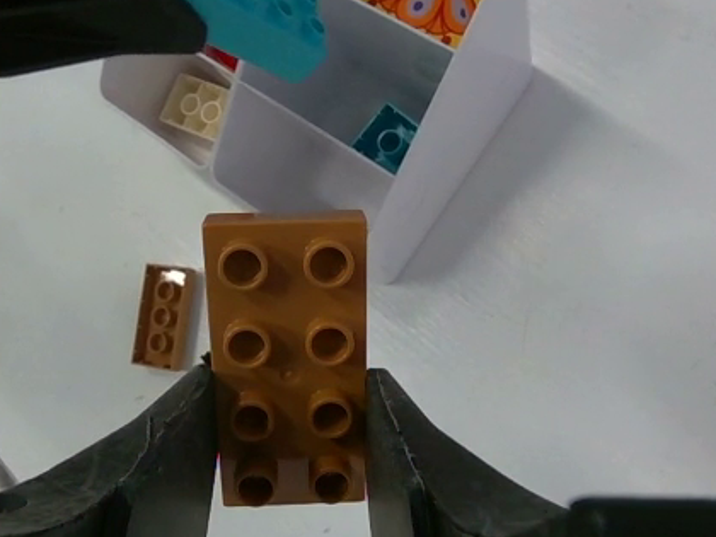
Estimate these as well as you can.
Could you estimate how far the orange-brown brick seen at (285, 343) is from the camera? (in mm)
132
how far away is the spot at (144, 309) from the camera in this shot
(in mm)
410
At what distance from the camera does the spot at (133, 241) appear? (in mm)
435
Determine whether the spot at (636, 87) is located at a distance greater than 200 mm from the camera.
Yep.
